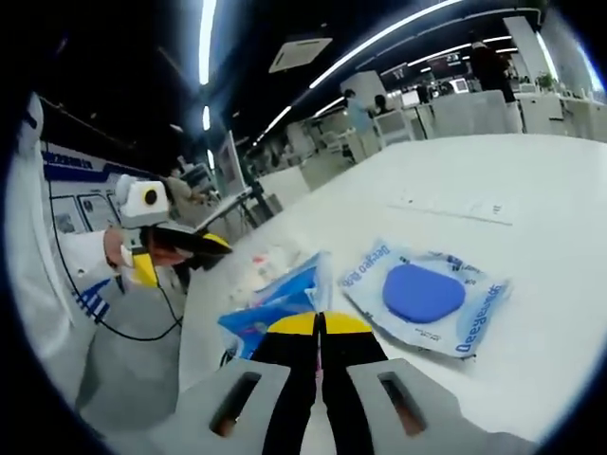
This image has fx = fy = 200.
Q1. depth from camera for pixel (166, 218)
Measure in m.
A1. 0.252

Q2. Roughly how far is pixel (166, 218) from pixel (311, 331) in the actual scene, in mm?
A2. 292

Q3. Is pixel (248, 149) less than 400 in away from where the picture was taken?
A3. Yep

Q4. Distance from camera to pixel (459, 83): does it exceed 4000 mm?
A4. Nope

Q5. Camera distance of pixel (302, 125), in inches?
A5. 189.3

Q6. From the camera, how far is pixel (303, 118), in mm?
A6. 4737

